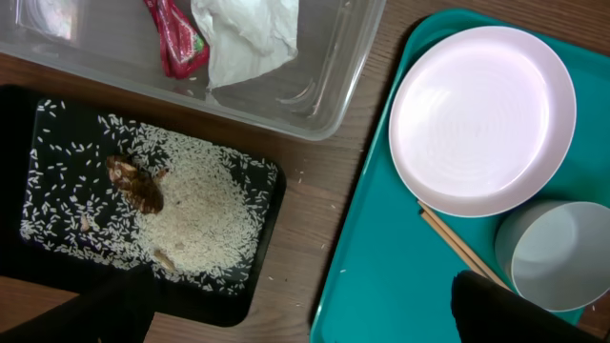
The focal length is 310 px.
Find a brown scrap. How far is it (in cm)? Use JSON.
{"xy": [137, 186], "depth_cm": 30.4}
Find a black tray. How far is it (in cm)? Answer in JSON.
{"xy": [38, 257], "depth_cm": 33.5}
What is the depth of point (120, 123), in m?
0.31
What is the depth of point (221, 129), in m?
0.32
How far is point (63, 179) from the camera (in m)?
0.32
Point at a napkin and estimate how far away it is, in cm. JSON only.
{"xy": [246, 38], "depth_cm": 27.0}
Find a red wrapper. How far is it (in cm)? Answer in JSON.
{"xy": [175, 43], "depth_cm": 27.3}
